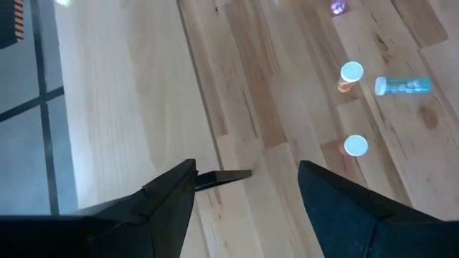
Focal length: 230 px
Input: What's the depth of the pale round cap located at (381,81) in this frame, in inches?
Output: Close to 13.0 in.
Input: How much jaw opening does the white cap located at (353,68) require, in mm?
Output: Best guess: 27 mm.
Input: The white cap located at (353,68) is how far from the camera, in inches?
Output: Somewhere near 12.0 in.
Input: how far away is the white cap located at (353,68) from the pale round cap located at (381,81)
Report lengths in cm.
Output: Close to 6.1 cm.
